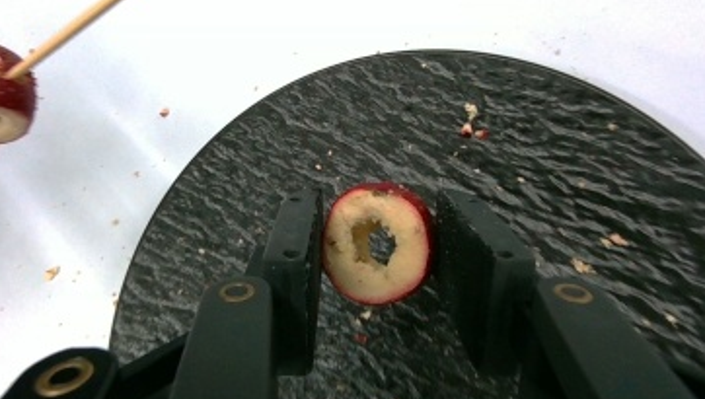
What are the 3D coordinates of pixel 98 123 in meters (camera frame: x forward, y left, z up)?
(0.207, 0.128, 0.038)

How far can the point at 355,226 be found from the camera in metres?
0.097

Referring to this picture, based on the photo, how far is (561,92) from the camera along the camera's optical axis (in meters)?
0.132

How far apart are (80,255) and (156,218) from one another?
0.064m

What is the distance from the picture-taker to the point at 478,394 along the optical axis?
0.434 feet

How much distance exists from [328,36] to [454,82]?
69mm

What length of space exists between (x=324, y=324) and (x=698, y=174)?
121mm

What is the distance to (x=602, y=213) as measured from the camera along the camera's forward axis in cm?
12.8

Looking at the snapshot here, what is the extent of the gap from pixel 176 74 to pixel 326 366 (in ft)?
0.495

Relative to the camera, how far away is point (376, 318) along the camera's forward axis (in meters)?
0.145

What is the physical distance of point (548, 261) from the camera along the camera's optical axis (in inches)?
5.20

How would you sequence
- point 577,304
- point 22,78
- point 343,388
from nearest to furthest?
1. point 577,304
2. point 22,78
3. point 343,388

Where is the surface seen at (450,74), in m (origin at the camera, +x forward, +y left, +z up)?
(0.143, -0.033, 0.042)

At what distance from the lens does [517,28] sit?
16.3 centimetres

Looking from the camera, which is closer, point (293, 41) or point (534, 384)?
point (534, 384)

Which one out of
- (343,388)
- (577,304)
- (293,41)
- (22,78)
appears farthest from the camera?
(293,41)

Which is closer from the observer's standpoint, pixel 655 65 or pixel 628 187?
pixel 628 187

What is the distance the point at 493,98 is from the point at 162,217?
0.127m

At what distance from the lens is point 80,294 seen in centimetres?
18.7

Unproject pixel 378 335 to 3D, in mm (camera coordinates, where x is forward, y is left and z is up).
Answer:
(144, -9, -46)

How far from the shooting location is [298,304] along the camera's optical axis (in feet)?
0.240

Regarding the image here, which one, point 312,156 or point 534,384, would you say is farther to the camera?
point 312,156
